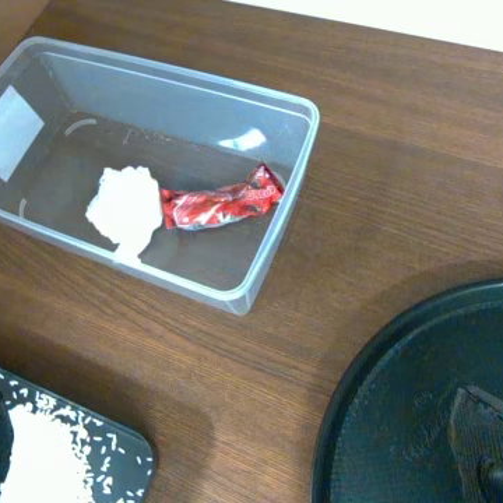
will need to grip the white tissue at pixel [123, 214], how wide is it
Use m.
0.074 m
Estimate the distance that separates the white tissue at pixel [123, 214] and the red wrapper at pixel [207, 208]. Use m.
0.084 m
